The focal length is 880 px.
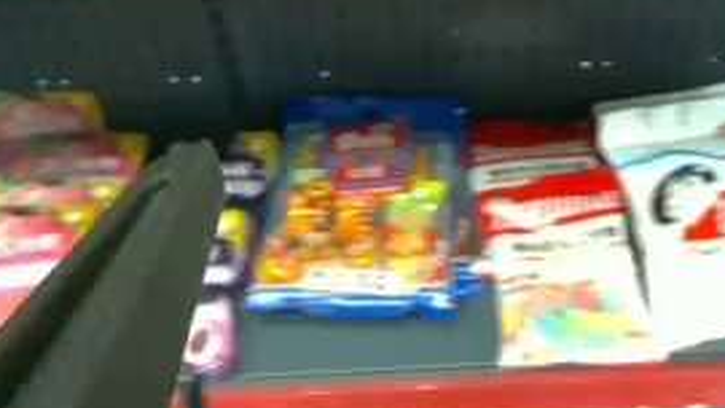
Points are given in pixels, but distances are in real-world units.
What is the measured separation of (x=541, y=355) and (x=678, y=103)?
257mm

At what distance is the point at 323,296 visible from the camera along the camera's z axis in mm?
683

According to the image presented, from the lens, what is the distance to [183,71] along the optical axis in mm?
835

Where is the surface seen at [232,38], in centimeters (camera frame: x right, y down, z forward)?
(-11.1, -14.4, 80.6)

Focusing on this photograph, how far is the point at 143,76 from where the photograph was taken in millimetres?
843

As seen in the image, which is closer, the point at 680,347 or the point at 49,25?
the point at 680,347

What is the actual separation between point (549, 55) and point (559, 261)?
0.218m

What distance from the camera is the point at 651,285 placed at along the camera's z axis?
0.668 metres

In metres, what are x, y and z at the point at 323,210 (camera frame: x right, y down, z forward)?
(-0.029, 0.007, 0.739)

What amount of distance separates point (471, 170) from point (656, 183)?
0.166 meters

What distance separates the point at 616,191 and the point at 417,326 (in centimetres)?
19.5

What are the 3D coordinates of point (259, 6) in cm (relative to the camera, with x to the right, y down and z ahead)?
(-8.5, -16.8, 78.1)

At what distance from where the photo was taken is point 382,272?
2.261 ft

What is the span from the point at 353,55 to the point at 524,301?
0.928 ft

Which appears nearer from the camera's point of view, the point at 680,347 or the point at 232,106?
the point at 680,347

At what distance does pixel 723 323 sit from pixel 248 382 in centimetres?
36.3

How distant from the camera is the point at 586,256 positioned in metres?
0.670

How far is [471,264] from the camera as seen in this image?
2.317ft

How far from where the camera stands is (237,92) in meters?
0.845

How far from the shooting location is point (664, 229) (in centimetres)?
67.7
